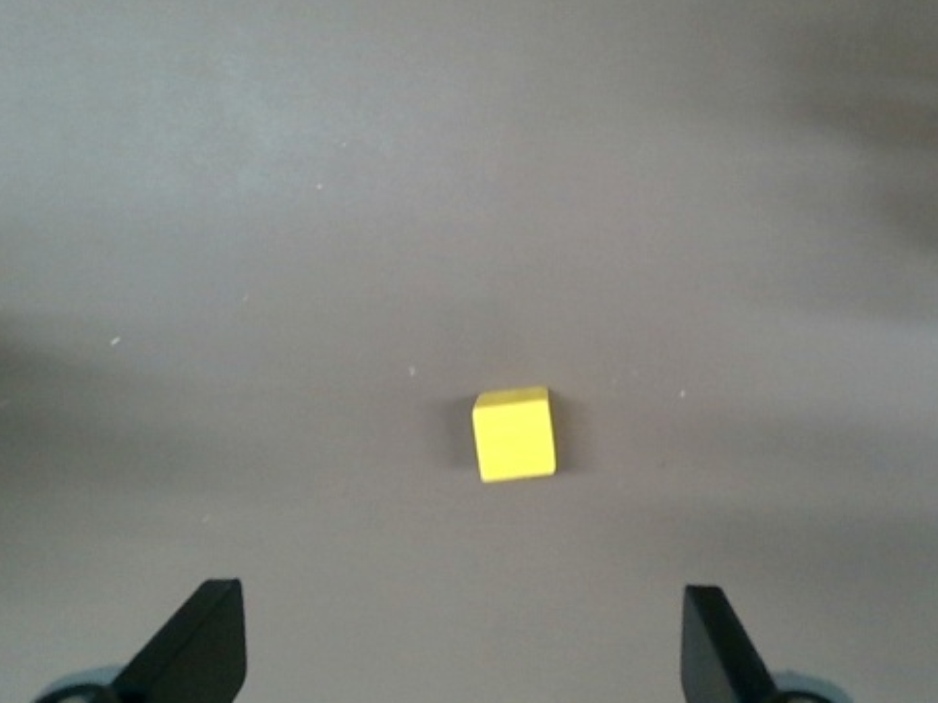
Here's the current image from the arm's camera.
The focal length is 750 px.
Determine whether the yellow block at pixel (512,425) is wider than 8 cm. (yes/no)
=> no
